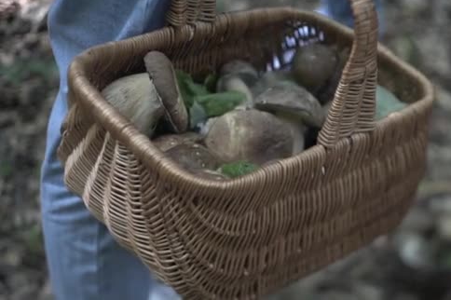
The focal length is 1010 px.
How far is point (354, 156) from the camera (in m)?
1.08
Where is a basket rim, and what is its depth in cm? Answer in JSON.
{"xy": [177, 171], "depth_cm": 94.5}
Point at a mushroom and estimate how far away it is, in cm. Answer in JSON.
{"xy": [249, 137], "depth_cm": 105.7}
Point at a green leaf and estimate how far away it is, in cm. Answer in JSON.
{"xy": [220, 102], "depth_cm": 113.1}
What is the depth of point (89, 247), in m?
1.16
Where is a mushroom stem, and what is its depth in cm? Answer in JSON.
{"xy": [294, 130], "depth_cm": 112.0}
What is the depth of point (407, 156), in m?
1.16
